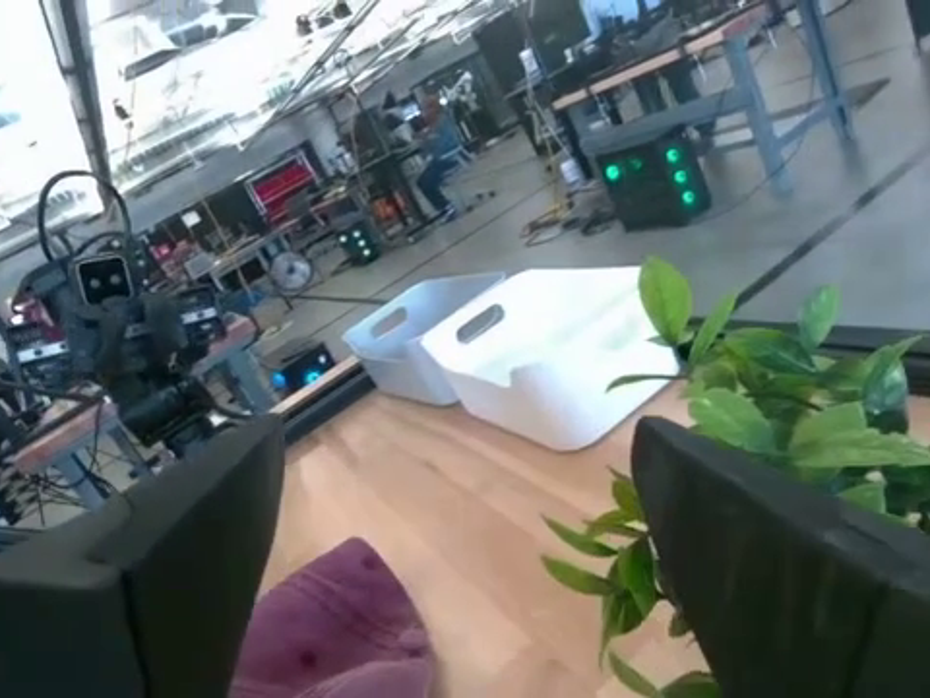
depth from camera for the maroon hat at (341, 621) 366 millimeters.
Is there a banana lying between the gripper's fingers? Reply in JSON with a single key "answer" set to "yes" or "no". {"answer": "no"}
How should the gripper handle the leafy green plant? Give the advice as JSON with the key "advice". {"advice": "Move slowly around the leaves and grip it low down with light force so that no leaves are bent or pulled off."}
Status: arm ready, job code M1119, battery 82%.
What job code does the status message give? Job code M1119
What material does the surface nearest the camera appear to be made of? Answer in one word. Wood
